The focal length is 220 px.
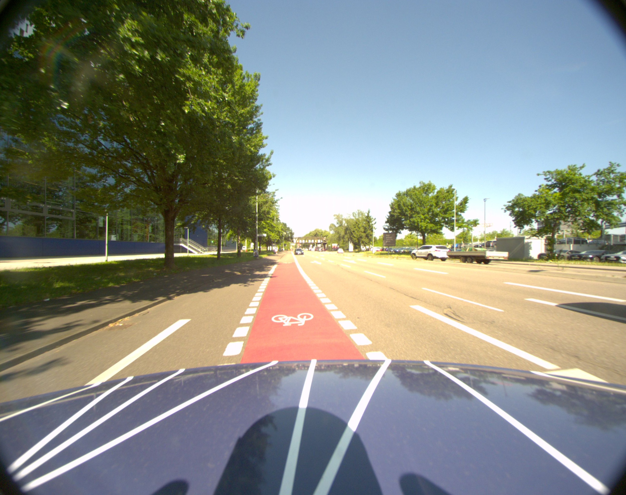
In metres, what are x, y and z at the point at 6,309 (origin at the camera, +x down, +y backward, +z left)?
(1.51, -5.57, 7.79)

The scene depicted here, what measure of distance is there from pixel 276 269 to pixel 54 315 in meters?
12.5

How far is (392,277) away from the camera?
1147cm

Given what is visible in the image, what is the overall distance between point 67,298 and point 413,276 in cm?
1392

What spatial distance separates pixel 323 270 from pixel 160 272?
407 inches

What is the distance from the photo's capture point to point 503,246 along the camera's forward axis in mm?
28452

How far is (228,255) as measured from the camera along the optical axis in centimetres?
3791

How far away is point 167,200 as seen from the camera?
13.5 meters

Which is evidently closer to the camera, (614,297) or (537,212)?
(614,297)

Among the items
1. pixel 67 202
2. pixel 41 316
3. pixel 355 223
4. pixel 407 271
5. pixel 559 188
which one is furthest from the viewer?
pixel 355 223

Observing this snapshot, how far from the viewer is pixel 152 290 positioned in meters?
8.66

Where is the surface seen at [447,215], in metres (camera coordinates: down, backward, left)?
(-5.60, -35.54, -21.52)

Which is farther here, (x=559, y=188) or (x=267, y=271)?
(x=559, y=188)

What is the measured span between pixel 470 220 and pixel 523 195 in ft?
57.6

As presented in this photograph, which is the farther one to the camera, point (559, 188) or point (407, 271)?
point (559, 188)

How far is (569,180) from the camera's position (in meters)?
19.4

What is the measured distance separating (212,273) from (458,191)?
41.6m

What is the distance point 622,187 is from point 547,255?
707cm

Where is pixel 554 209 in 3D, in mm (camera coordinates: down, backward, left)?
(-3528, -19292, -21048)

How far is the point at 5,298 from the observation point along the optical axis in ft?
22.6

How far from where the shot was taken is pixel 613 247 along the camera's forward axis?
415cm

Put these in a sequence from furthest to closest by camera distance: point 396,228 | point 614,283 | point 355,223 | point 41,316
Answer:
1. point 355,223
2. point 396,228
3. point 41,316
4. point 614,283

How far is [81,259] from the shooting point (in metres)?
20.1
